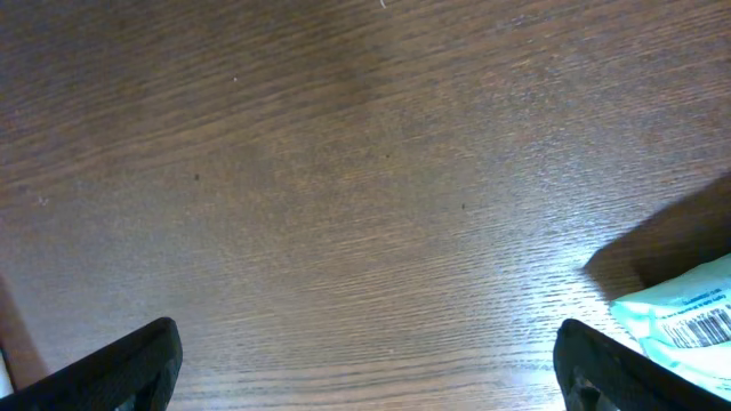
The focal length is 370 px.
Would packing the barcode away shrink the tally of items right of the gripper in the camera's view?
yes

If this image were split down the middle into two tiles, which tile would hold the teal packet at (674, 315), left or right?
right

